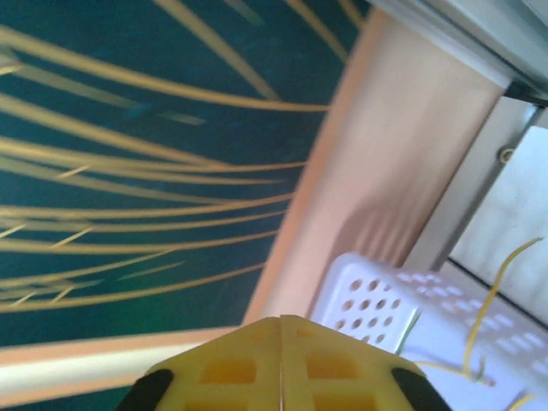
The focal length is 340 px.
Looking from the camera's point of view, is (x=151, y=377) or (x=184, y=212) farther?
(x=184, y=212)

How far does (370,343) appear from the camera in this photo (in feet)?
0.733

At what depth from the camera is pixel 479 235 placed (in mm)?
213

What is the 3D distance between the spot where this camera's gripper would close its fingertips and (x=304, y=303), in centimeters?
16.5

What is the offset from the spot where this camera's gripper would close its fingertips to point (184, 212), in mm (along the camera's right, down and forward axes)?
(-48, -33, 80)

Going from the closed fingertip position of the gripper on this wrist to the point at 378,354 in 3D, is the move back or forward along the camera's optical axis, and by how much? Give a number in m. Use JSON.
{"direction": "back", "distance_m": 0.025}

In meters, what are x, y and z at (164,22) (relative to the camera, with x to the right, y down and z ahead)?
(-0.042, -0.072, 0.129)

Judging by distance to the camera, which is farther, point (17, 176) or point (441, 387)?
point (441, 387)

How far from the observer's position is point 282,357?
0.068 m

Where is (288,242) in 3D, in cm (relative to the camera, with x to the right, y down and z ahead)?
(1.0, 2.1, 21.6)

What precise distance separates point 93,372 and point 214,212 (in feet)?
0.400

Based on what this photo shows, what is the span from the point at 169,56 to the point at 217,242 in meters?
0.099

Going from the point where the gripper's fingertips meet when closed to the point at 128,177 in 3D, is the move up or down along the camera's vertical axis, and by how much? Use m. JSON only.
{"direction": "up", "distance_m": 0.049}

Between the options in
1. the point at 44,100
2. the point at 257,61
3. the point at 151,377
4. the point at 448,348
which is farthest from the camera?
the point at 448,348

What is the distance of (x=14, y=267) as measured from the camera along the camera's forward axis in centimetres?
14.9

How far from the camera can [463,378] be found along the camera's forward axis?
0.209 meters

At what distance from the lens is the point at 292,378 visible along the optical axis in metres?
0.061

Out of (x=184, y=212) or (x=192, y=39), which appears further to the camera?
(x=184, y=212)

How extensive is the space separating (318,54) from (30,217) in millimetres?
150

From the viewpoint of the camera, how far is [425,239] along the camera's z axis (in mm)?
263

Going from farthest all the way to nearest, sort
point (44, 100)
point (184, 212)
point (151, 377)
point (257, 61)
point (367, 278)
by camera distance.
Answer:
point (367, 278), point (184, 212), point (257, 61), point (44, 100), point (151, 377)

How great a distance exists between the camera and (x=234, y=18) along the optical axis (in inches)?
5.49

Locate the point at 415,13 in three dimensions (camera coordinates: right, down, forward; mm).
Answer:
(71, -98, 168)

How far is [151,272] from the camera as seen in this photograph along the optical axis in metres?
0.182

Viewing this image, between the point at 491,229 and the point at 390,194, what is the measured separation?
6.5cm

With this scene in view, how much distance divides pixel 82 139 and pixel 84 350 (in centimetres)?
12.2

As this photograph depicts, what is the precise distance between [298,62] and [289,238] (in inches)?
4.09
